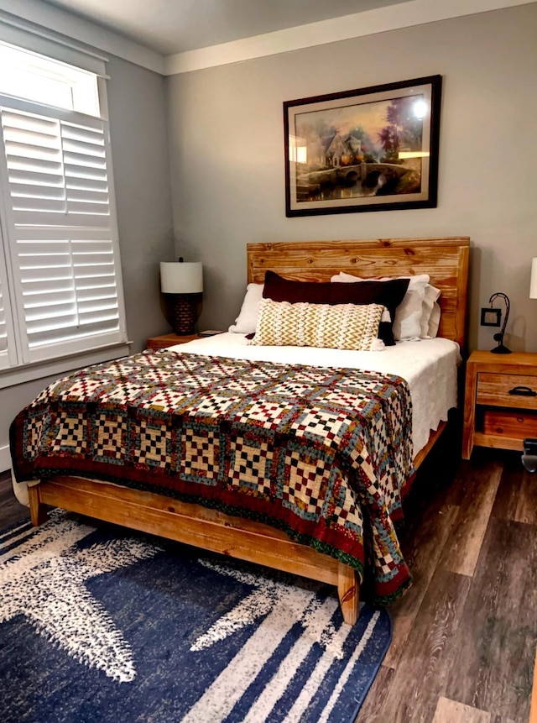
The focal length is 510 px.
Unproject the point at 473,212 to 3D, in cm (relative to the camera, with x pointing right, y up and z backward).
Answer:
(130, 95, -325)

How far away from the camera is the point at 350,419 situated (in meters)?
1.75

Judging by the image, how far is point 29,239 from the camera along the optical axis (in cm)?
305

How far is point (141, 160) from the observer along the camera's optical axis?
12.9 ft

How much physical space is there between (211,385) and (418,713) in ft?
4.32

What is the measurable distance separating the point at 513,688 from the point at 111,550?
1562 millimetres

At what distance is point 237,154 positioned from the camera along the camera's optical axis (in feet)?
13.0

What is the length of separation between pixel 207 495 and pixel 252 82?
10.5 feet

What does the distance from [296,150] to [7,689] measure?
3.47 metres

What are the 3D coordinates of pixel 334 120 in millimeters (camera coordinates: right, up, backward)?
(455, 1662, -3533)

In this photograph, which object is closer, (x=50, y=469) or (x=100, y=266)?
(x=50, y=469)

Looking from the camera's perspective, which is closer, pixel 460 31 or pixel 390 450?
pixel 390 450

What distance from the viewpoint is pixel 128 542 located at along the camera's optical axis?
7.38 feet

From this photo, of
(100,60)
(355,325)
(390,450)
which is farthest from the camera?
(100,60)

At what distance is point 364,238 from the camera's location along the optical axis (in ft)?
11.8

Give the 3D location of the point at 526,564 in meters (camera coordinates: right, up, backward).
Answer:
(1.02, -0.80, -2.03)

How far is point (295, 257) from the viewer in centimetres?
375

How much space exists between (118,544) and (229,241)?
262 centimetres

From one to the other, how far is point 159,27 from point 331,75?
1.20 metres

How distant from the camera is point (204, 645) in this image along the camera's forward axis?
165 cm

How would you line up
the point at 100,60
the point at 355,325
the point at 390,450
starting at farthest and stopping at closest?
the point at 100,60
the point at 355,325
the point at 390,450

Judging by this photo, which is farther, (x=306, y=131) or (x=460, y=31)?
(x=306, y=131)

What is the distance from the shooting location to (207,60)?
388 centimetres
